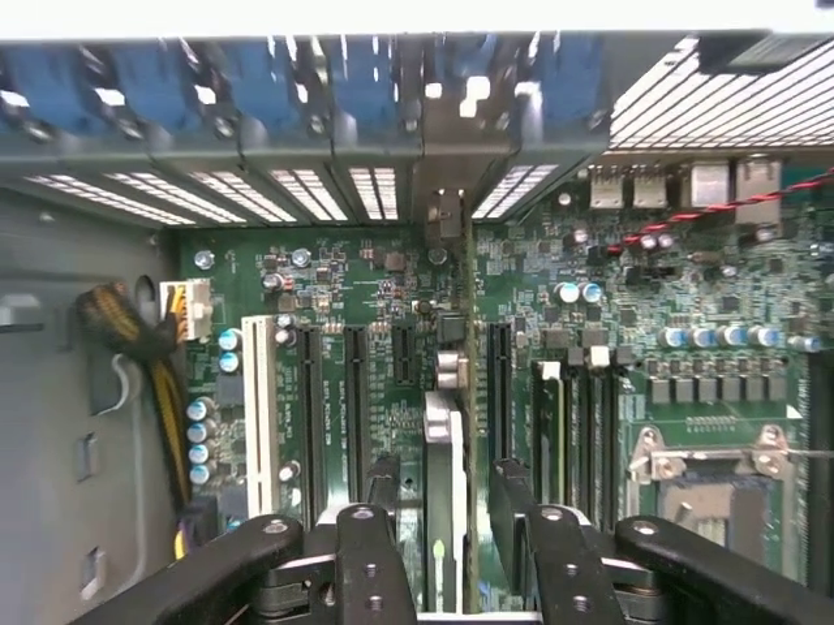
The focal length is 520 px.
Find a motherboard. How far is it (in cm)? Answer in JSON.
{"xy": [606, 350], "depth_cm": 20.8}
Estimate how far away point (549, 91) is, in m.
0.104
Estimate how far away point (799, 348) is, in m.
0.226
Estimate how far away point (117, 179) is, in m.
0.131
